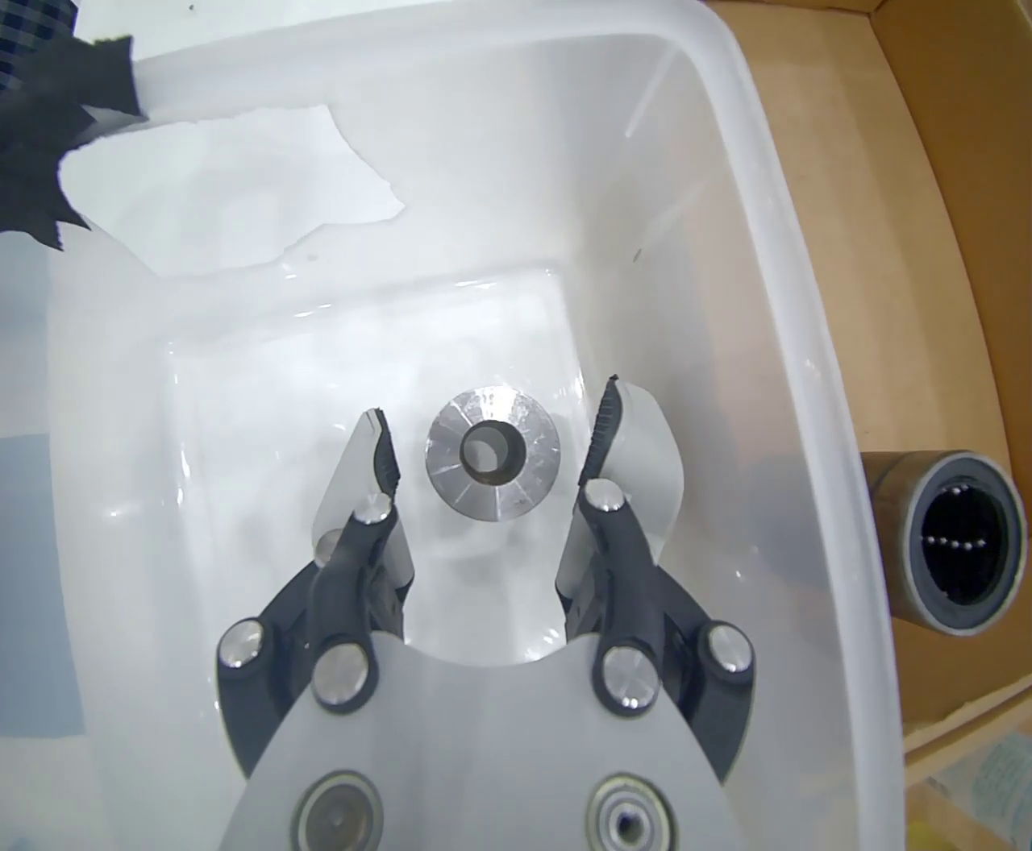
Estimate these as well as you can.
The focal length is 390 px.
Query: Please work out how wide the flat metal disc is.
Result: 3.9 centimetres
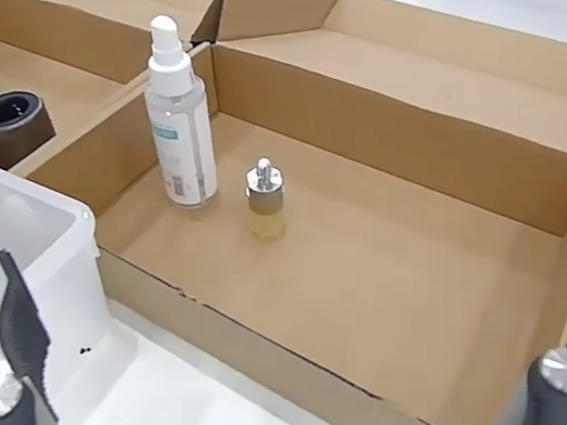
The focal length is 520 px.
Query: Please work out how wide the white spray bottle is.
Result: 3.8 centimetres
